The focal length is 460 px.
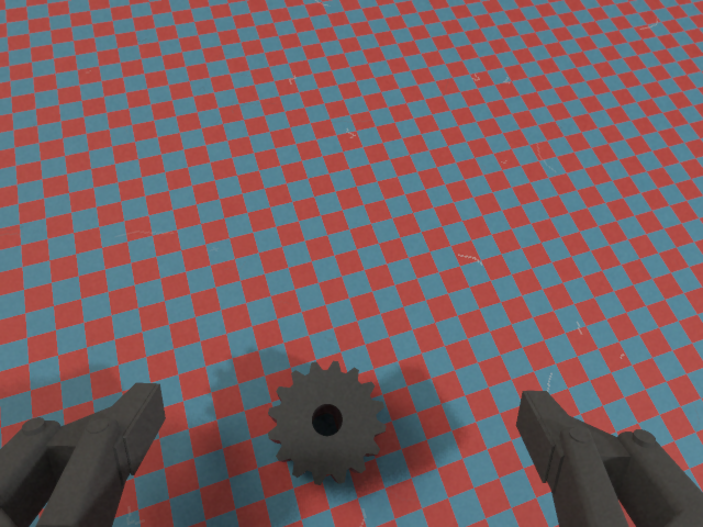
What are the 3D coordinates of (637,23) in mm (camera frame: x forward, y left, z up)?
(243, -150, 126)

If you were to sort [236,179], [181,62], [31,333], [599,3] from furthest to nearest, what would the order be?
[599,3] → [181,62] → [236,179] → [31,333]

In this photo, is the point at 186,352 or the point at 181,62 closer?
the point at 186,352

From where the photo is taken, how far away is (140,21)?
0.711ft

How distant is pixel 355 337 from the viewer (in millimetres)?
163

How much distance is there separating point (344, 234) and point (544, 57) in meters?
0.14

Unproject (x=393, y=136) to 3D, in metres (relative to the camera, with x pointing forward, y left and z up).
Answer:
(0.201, -0.018, 0.055)

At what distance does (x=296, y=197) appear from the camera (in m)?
0.18

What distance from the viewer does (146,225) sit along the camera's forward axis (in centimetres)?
17.5

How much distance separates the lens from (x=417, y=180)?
0.631ft

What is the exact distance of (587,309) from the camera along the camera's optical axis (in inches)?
6.87

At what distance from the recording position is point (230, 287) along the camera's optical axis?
167mm

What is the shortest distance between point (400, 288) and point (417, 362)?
0.092 ft

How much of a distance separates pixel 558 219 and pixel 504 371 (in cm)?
7.0

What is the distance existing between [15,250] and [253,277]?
86 mm

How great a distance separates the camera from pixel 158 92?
0.658ft

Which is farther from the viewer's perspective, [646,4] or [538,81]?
[646,4]

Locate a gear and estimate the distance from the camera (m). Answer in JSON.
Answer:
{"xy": [316, 446], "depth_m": 0.126}
